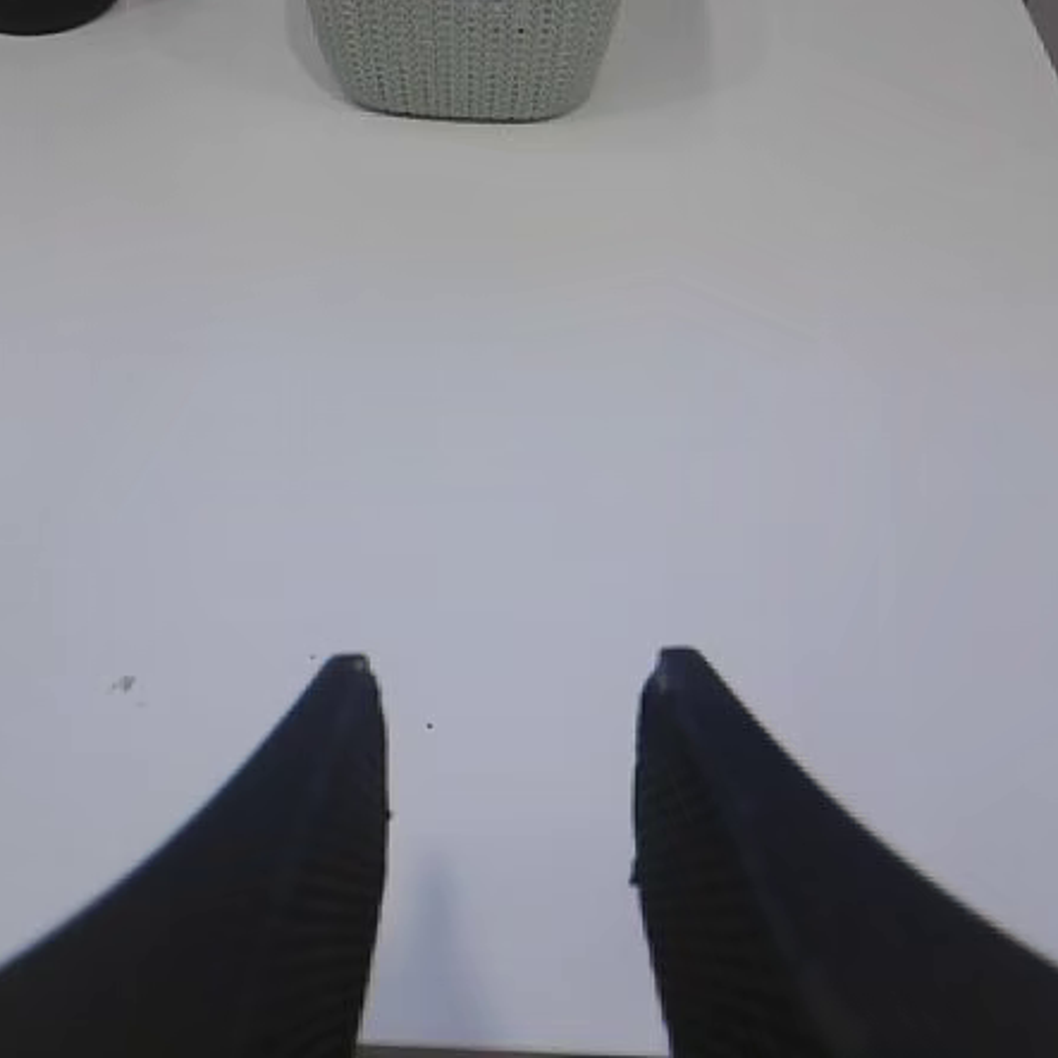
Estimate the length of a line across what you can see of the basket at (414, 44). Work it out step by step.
True size ≈ 13.2 cm
Edges: (314, 16), (614, 16)
Apparent size = 614 − 314 = 300 px
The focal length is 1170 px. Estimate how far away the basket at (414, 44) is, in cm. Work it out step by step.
Distance = focal length × true size ÷ apparent size = 1170 × 13.2 ÷ 300 = 51.5 cm
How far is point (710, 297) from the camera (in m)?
0.481
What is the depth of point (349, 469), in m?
0.417
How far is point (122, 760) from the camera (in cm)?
34.7
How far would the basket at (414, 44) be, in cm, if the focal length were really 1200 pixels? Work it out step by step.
Distance = focal length × true size ÷ apparent size = 1200 × 13.2 ÷ 300 = 52.8 cm
